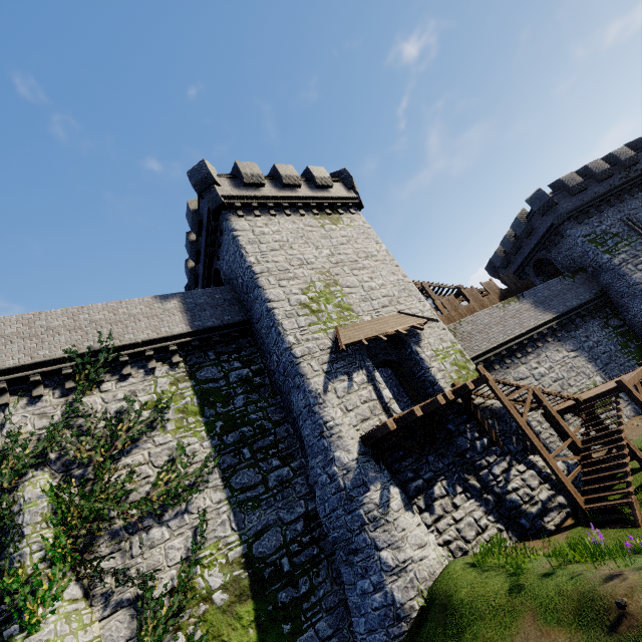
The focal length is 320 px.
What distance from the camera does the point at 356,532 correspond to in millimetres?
10719

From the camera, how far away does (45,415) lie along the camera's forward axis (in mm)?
12180

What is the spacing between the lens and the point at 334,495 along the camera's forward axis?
37.5ft

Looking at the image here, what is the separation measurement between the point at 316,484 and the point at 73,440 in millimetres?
9283

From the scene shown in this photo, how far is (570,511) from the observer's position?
12.9 metres

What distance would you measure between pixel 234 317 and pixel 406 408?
11.8 metres

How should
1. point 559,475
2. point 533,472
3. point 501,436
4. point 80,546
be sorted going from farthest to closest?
point 501,436 → point 533,472 → point 559,475 → point 80,546

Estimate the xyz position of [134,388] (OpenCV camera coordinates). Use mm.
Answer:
(-7998, 2910, 13797)

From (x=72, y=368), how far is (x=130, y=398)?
255cm

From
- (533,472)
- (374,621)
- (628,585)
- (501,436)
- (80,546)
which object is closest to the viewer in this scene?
(628,585)

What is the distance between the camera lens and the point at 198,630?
1025 centimetres

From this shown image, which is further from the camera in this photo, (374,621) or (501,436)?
(501,436)

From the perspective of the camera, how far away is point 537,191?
25.9m

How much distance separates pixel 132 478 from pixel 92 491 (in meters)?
1.23

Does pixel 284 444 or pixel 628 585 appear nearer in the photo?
pixel 628 585

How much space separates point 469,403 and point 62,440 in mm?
16594

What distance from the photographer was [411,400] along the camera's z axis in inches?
639

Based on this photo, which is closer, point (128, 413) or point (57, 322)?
point (128, 413)

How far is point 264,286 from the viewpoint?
15.6 meters

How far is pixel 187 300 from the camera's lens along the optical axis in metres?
16.6

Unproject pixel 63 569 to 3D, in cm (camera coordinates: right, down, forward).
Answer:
(-777, 750, 970)

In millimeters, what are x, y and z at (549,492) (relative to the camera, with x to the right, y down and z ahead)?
(9442, 7076, 13281)

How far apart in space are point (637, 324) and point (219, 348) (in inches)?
1115
